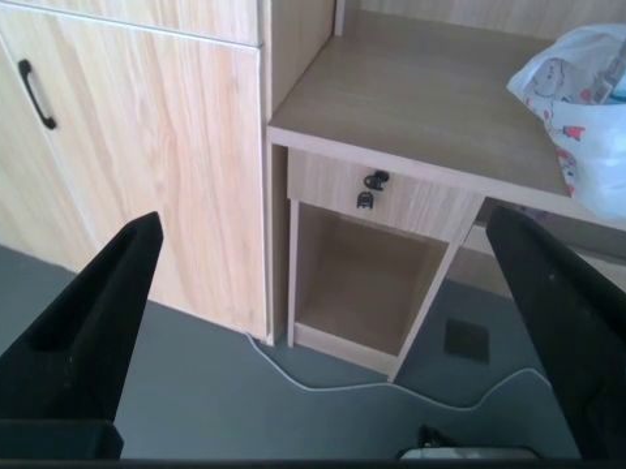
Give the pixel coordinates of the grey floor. 192,390
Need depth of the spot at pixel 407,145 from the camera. 56.1 centimeters
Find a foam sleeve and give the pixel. This image doesn't seem to have a foam sleeve in it.
